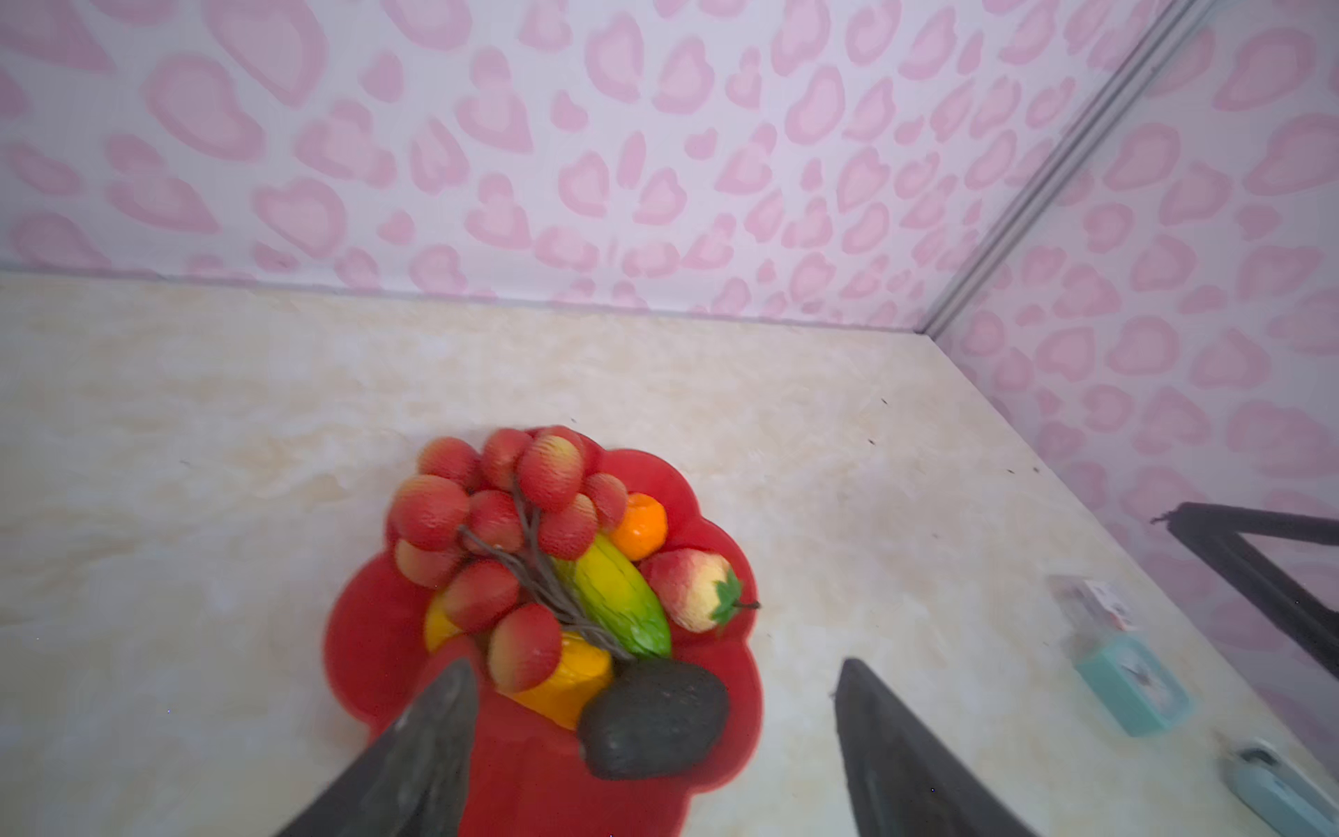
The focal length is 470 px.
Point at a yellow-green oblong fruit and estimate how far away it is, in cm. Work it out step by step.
Position in the image: (616, 595)
Edges: (595, 620), (647, 584)
Apparent size = √((647 - 595)² + (620 - 584)²) = 63 px
Real size ≈ 3.9 cm
Depth = focal length × real size / apparent size = 470 × 3.9 / 63 = 29.1 cm
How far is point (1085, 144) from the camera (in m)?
0.618
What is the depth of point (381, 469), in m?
0.361
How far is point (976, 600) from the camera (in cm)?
44.8
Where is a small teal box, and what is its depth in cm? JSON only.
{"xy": [1131, 675], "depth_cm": 40.6}
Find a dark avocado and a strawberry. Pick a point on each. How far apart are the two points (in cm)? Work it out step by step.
Dark avocado: pixel (653, 718), depth ≈ 24.1 cm
Strawberry: pixel (693, 589), depth ≈ 30.2 cm
Gap in the image plane ≈ 4.8 cm
Depth gap = 30.2 - 24.1 = 6.1 cm
Straight-line distance = √(gap in the image plane² + depth gap²) = √(4.8² + 6.1²) = 7.8 cm
